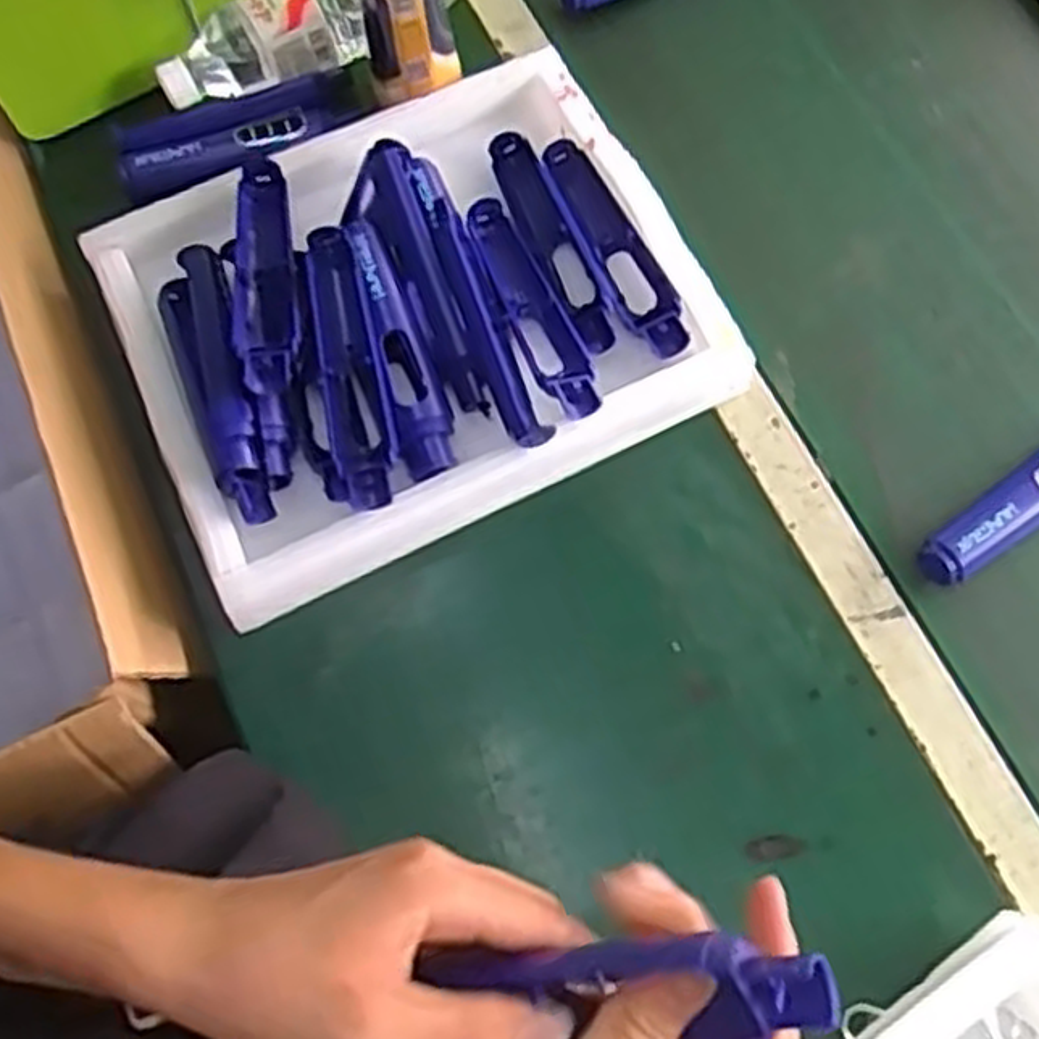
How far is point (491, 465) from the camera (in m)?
0.685
